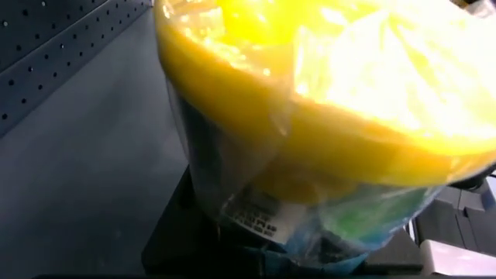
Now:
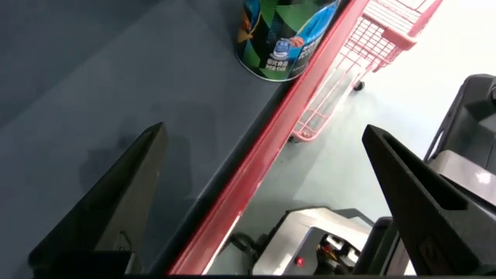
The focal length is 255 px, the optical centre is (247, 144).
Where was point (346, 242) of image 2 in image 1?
out of view
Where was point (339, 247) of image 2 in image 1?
out of view
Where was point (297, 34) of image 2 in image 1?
out of view
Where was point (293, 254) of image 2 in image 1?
out of view
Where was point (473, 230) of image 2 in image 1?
on the gripper
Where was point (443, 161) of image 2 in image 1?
[429, 250]
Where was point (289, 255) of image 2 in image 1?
out of view
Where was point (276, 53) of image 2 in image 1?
out of view
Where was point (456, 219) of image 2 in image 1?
on the gripper
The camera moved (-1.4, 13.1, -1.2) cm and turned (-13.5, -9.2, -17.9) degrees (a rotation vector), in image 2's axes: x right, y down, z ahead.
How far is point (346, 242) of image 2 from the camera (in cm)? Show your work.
In image 1: out of view, so can't triangulate
Estimated depth: about 93.3 cm
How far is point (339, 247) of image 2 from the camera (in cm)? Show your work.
In image 1: out of view, so can't triangulate
Estimated depth: about 94.4 cm
